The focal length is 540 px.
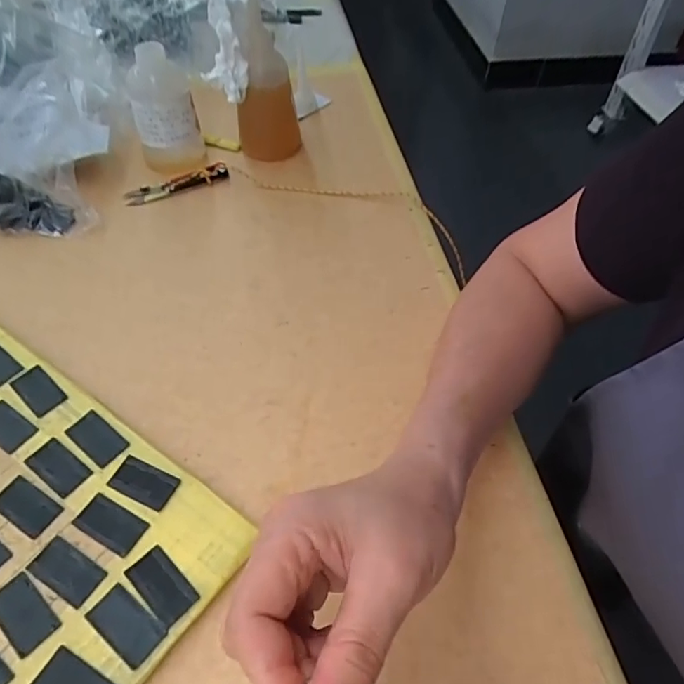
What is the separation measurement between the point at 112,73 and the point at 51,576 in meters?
0.476

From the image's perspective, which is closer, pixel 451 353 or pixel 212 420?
pixel 451 353

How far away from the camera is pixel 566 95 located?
1.735 feet

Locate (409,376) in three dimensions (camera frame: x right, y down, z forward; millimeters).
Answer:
(52, 26, 418)

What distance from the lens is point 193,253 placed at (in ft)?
1.656

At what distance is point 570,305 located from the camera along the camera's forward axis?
38.7 cm

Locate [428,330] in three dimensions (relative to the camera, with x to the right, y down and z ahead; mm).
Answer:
(71, -9, 444)

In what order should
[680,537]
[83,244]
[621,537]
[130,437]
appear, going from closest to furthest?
[680,537] < [621,537] < [130,437] < [83,244]

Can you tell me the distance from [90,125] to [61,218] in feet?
0.346

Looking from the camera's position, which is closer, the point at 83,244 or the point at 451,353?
the point at 451,353

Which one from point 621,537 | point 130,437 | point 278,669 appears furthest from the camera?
point 130,437

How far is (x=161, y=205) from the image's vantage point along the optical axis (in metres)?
0.548

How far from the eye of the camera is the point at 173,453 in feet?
1.222

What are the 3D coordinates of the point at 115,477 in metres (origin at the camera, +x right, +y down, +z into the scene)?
(-0.147, 0.088, 0.352)

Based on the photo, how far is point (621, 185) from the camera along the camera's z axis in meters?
0.312

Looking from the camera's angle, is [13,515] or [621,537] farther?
[13,515]

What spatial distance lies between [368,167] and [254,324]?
26.0cm

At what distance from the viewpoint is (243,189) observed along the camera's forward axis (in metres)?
0.564

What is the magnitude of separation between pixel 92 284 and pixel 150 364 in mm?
111

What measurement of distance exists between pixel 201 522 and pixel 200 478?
0.033 m

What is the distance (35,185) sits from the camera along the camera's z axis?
52.2cm

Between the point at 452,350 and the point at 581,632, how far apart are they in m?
0.174

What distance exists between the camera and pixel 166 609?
0.302 metres
